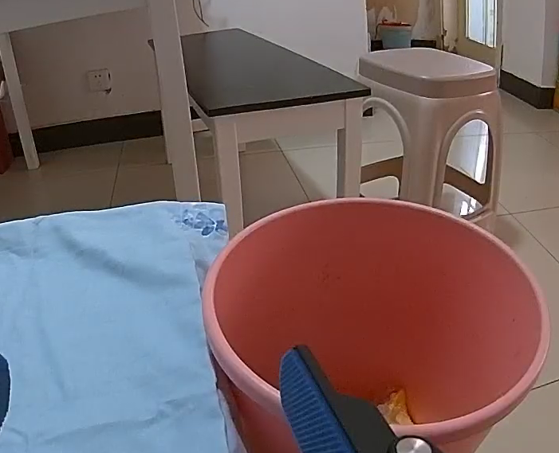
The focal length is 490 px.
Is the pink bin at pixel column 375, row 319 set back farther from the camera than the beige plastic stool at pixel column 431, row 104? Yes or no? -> No
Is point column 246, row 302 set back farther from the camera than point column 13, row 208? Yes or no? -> No
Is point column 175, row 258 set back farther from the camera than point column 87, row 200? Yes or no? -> No
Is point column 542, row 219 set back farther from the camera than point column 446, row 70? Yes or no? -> Yes
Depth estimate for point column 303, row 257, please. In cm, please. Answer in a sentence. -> It's about 38.2 centimeters away.
